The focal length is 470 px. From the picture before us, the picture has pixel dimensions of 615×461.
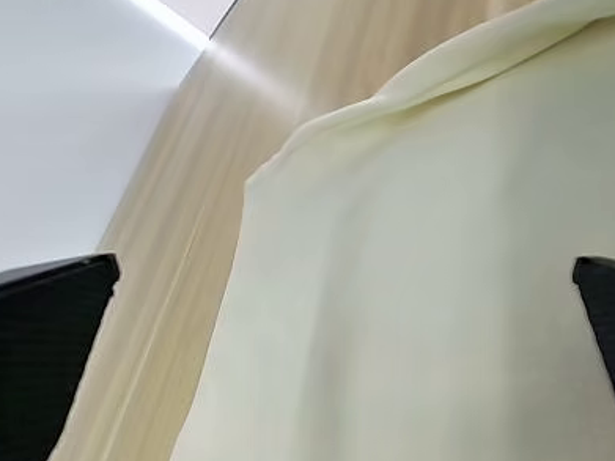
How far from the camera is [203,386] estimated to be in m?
0.252

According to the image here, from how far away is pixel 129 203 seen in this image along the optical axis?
63.4 centimetres

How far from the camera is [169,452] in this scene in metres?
0.252

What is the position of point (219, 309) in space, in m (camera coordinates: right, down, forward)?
(-0.050, 0.045, 0.279)

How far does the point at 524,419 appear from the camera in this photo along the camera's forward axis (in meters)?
0.119

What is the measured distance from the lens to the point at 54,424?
0.081 meters

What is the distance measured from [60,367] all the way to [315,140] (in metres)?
0.185

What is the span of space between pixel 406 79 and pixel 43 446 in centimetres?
16.7

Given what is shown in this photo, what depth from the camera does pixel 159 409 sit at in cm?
28.1

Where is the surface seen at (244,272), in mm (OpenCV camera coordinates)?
(-35, 24, 270)

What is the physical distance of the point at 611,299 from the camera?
3.31 inches

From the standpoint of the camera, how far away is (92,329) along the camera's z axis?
0.092 metres

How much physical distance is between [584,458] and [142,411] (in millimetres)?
256

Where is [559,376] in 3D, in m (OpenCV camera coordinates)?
(0.062, 0.036, 0.116)

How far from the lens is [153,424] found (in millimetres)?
278

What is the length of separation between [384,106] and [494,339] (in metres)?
0.113
